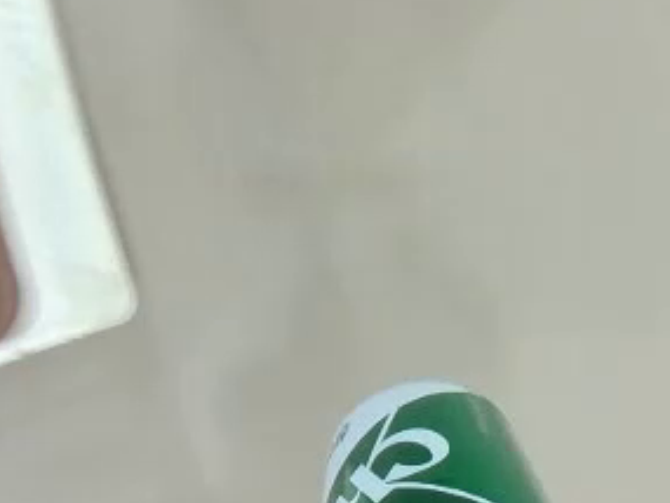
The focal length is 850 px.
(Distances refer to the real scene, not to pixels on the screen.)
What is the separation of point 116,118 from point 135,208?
5.1cm

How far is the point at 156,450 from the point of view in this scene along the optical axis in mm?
460

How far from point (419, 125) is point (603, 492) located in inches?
9.51

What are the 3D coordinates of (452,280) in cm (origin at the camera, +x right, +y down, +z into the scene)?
(6.5, 1.6, 47.0)

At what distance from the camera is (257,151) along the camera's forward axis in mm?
465

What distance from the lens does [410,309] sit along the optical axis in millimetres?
469

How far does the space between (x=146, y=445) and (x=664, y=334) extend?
0.308 metres

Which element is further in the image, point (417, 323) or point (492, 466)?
point (417, 323)

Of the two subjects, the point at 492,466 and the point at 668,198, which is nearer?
the point at 492,466

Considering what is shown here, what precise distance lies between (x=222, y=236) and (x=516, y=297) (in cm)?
16.8

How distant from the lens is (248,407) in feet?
1.521

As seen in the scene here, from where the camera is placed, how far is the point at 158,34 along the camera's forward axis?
1.515 ft

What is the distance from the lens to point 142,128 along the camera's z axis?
46.1 cm

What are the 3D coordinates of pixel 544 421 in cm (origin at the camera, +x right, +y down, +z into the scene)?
(12.0, 9.8, 47.3)

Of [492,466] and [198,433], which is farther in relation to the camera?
[198,433]

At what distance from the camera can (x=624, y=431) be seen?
0.476 metres

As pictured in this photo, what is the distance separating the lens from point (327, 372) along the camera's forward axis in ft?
1.530

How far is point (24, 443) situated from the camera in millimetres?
455

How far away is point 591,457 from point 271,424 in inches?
7.42

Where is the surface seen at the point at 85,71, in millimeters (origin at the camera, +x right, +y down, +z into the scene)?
(-141, -102, 460)

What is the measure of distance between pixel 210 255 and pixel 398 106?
0.132m
